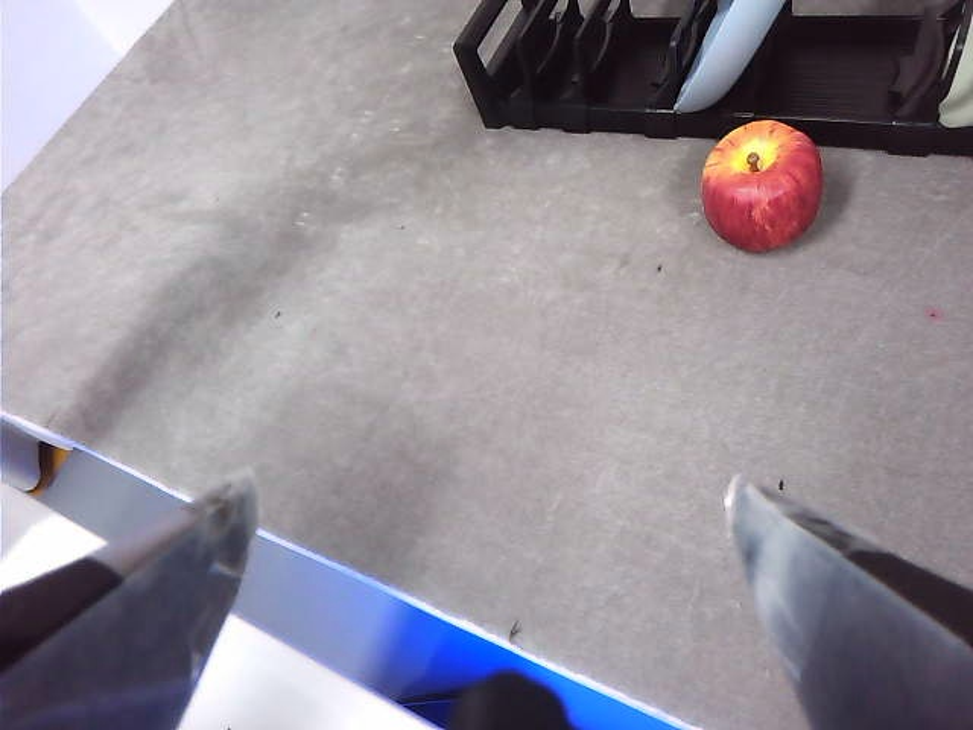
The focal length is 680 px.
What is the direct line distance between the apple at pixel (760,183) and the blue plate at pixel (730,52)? 79 mm.
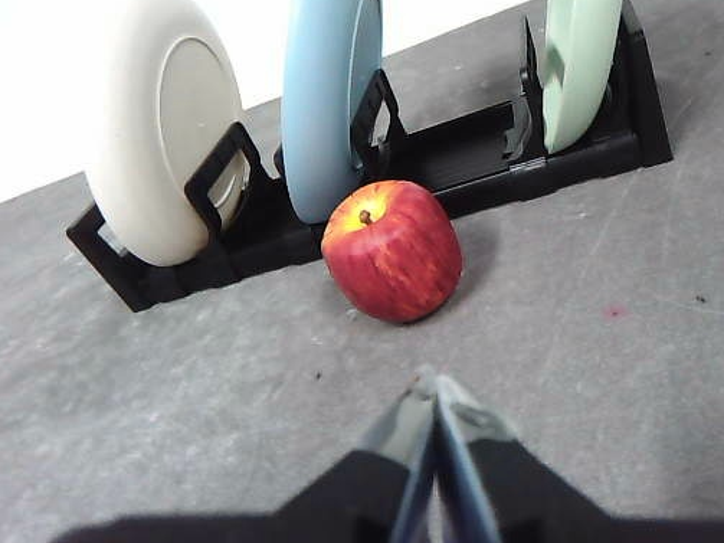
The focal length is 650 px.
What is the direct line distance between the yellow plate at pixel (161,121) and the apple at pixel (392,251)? 188 mm.
